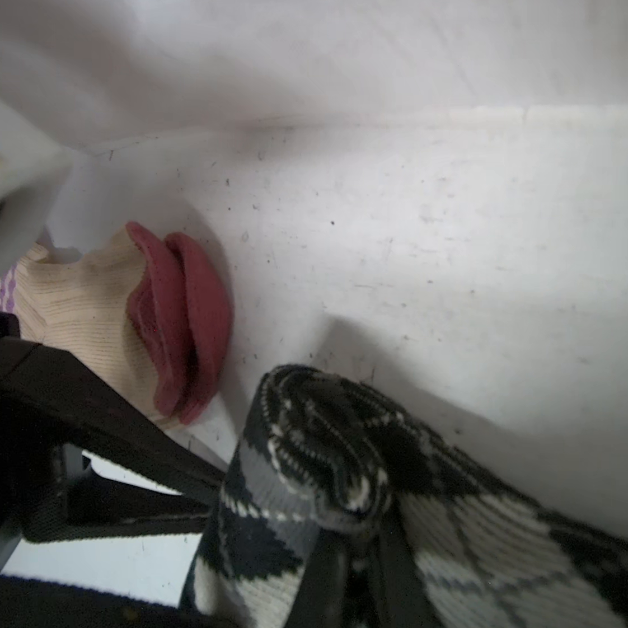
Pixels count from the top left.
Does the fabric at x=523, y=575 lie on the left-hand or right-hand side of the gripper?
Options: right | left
right
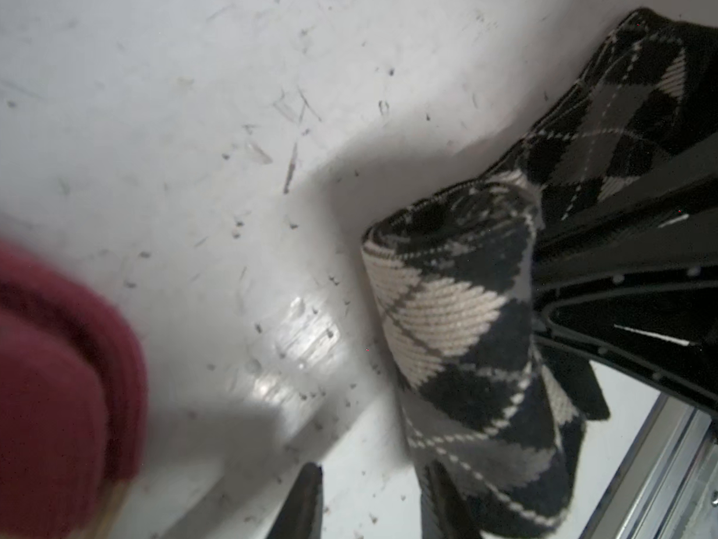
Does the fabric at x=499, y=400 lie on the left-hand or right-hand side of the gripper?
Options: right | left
right
